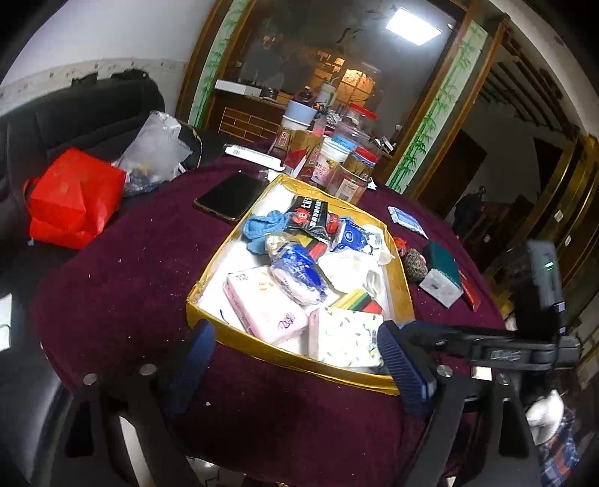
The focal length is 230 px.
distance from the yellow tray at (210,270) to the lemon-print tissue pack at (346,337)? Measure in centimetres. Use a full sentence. The yellow tray at (210,270) and the lemon-print tissue pack at (346,337) sit about 13.5 cm from each other.
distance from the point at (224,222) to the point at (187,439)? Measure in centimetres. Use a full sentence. The point at (224,222) and the point at (187,439) sit about 26.3 cm from each other.
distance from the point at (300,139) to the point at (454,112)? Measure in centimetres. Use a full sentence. The point at (300,139) and the point at (454,112) sit about 136.2 cm from each other.
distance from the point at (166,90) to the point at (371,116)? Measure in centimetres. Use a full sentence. The point at (166,90) and the point at (371,116) sit about 144.5 cm from each other.
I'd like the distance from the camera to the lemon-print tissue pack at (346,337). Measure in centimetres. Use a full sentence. The lemon-print tissue pack at (346,337) is at a depth of 19.6 cm.
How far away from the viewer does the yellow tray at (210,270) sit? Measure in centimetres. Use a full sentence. The yellow tray at (210,270) appears at a camera distance of 19.2 cm.
